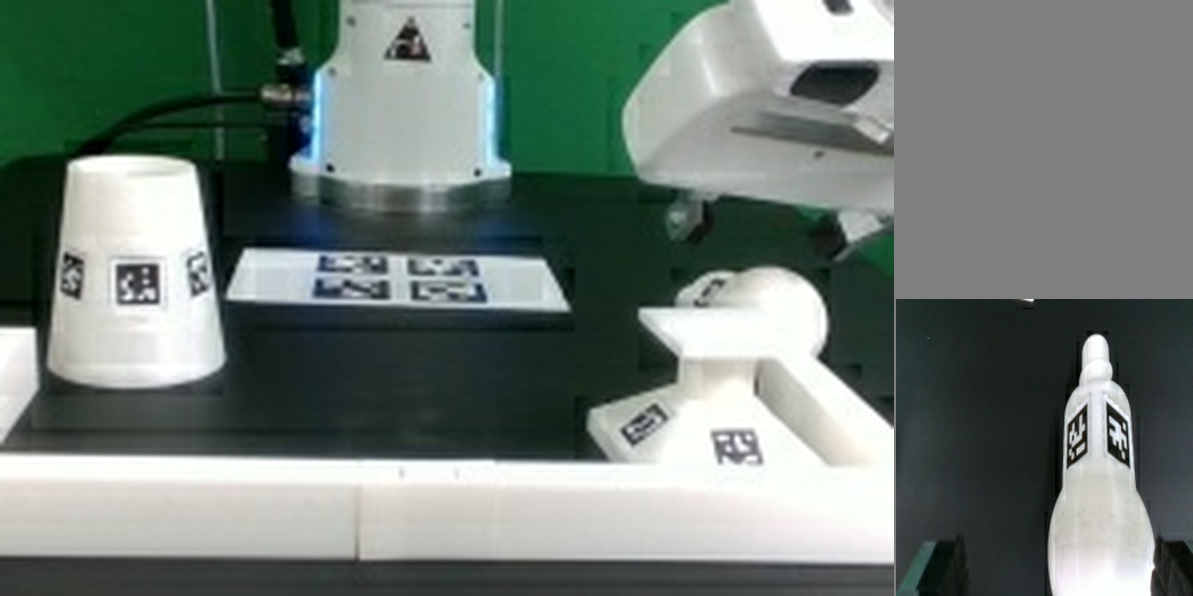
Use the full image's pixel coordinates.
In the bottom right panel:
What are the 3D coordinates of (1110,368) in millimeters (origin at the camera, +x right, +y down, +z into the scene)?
(46, -31, 151)

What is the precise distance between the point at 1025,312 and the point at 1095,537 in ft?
0.494

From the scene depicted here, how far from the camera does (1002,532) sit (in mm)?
166

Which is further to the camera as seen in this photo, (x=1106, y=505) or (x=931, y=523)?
(x=931, y=523)

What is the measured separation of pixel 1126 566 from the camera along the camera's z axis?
9.6cm

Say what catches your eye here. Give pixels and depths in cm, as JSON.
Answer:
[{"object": "black table", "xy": [976, 432], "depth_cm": 18.8}, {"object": "bulb", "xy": [1095, 498], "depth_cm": 10.6}]

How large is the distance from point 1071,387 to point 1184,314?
0.336 ft

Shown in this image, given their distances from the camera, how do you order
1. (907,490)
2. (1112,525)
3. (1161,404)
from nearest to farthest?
(1112,525), (1161,404), (907,490)

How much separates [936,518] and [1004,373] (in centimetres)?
9.1

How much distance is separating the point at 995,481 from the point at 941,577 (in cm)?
10.8

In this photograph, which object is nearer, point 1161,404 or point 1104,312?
point 1161,404

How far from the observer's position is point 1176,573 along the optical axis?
0.235 ft

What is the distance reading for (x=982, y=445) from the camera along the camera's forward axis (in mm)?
184

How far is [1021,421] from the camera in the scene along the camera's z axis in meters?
0.183

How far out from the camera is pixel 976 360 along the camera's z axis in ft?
0.667

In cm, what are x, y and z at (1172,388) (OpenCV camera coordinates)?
(10.0, -2.5, 16.8)

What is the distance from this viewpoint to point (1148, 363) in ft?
0.575

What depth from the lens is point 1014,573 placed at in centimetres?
15.8
